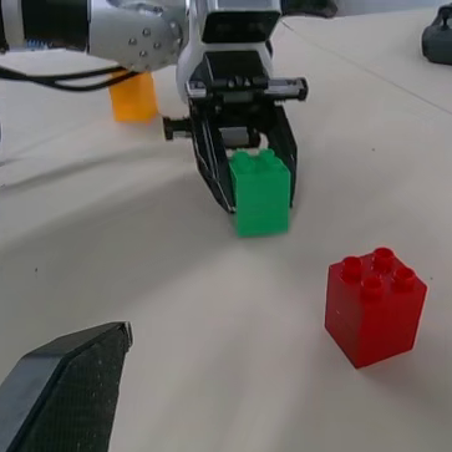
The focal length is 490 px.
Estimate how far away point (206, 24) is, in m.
0.28
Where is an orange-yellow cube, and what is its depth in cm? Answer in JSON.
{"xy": [133, 97], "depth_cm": 42.6}
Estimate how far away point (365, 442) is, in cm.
18.6
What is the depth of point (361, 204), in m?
0.32
